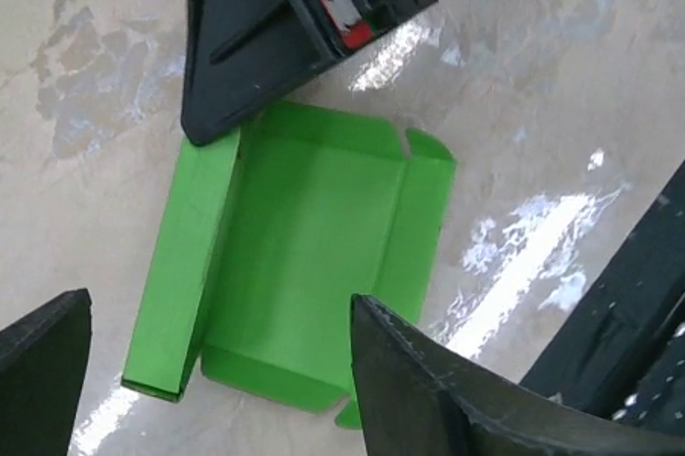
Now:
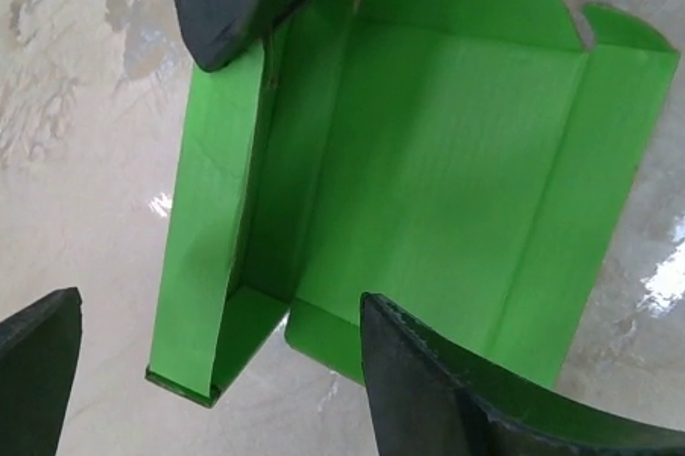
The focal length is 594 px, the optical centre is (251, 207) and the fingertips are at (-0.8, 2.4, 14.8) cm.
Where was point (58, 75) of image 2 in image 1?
out of view
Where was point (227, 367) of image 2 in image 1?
[184, 375]
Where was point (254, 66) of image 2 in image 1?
[231, 145]
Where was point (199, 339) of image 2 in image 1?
[174, 347]
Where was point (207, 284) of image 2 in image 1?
[183, 299]
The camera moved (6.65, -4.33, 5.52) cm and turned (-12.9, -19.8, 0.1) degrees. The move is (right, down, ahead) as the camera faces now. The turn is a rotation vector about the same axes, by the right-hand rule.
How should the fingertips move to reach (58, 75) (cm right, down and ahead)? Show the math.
Match in image 1: out of view, so can't triangulate
Depth ≈ 30.4 cm
Right of the camera = (x - centre x) · depth / focal length = (58 - 251) · 30.4 / 594 = -9.9 cm
Down from the camera = (y - centre y) · depth / focal length = (75 - 207) · 30.4 / 594 = -6.8 cm
From the fingertips = (right, down, depth) - fingertips = (-9.9, -6.8, 30.4) - (-0.8, 2.4, 14.8) = (-9.1, -9.2, 15.6) cm
Between the fingers? no
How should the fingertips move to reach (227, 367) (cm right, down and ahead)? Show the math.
Match in image 1: (184, 375)
Lens distortion: small
Without the rotation = (184, 375) rotated by (12.9, 19.8, -0.1) degrees = (392, 238)
Shift in x = 392 - 227 = 165 px
Pixels from centre = 392 - 251 = 141 px
Depth = (focal length · move right - pixels from centre · move ahead) / shift = (594 · 6.65 - 141 · 5.52) / 165 = (3950.1 - 778.32) / 165 = 3171.78 / 165 = 19.2 cm
Right of the camera = (x - centre x) · depth / focal length = (227 - 251) · 19.2 / 594 = -0.8 cm
Down from the camera = (y - centre y) · depth / focal length = (367 - 207) · 19.2 / 594 = 5.2 cm
From the fingertips = (right, down, depth) - fingertips = (-0.8, 5.2, 19.2) - (-0.8, 2.4, 14.8) = (0.0, 2.8, 4.4) cm
Between the fingers? no
